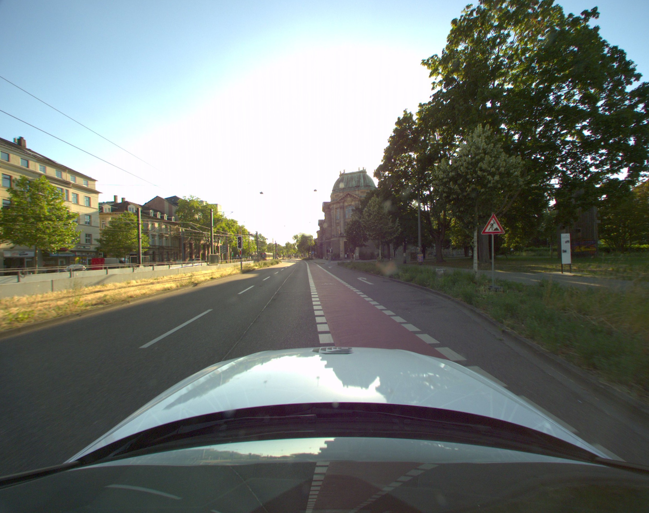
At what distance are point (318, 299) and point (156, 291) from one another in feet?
22.1

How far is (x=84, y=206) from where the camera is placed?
1715 inches

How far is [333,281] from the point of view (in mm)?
14528

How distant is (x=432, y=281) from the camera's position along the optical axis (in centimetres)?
1047

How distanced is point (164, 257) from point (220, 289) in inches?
2882

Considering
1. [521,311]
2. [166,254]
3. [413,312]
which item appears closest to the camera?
[521,311]

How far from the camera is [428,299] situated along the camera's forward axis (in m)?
8.37

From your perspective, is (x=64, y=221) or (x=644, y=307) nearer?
(x=644, y=307)

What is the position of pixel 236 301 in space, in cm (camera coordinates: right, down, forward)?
(-319, 156, 834)

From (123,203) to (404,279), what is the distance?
77681 millimetres

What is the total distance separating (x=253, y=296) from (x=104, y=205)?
237ft

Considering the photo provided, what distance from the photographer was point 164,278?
55.0ft

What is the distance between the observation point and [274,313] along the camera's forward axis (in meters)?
6.45

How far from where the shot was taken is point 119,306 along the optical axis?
24.5ft

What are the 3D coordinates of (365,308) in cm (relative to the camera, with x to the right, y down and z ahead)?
(103, 151, 690)

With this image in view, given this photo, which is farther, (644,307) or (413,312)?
(413,312)

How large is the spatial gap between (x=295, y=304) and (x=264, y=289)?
4.02 metres

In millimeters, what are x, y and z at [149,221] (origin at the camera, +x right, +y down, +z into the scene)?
(-47776, -8834, 64683)

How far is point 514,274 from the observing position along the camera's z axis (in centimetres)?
1308

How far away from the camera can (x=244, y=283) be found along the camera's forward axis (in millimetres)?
14074

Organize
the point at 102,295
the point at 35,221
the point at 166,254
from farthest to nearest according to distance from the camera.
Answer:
1. the point at 166,254
2. the point at 35,221
3. the point at 102,295

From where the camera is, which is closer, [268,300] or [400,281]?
[268,300]

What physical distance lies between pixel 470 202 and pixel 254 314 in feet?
31.4
